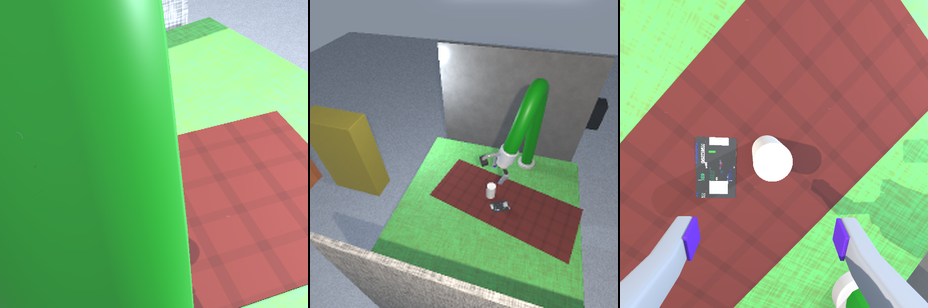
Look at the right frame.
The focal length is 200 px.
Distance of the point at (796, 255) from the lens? approx. 319 mm
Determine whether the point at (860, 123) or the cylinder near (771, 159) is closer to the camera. the cylinder near (771, 159)
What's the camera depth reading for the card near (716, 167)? approx. 272 mm
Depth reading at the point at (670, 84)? approx. 247 mm
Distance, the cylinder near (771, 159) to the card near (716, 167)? approx. 103 mm
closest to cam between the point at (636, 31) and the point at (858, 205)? the point at (636, 31)
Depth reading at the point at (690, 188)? approx. 274 mm
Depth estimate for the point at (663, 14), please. approx. 231 mm
